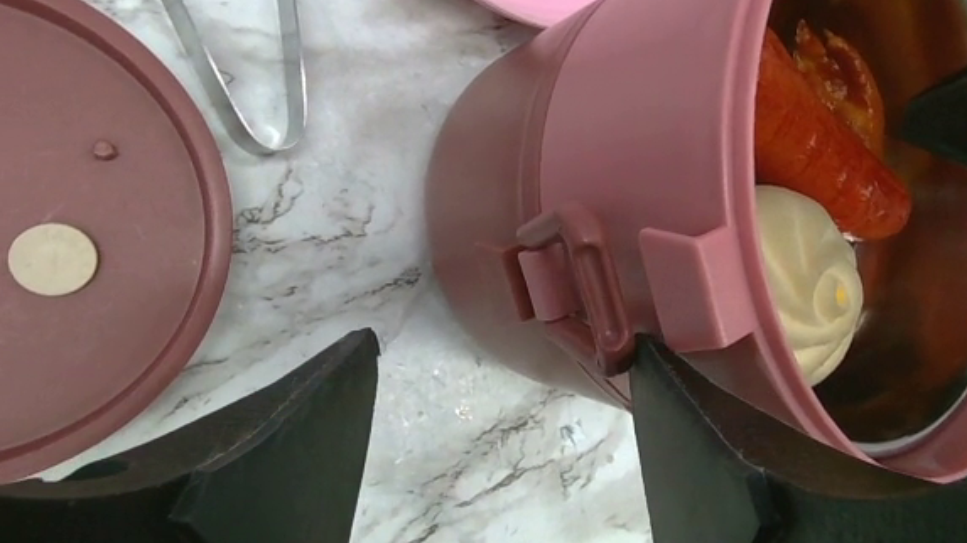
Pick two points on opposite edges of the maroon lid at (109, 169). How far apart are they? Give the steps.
Actual size ≈ 12.2 cm
Opposite edges: (109, 19), (109, 434)
Size in the image = 434 - 19 = 415 px
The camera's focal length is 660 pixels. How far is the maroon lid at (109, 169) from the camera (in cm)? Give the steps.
Depth = focal length × actual size / size in the image = 660 × 12.2 / 415 = 19.4 cm
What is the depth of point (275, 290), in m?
0.23
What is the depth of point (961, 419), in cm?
18.2
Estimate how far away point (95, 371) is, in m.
0.20
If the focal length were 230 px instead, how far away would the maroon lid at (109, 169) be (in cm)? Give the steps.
Depth = focal length × actual size / size in the image = 230 × 12.2 / 415 = 6.8 cm
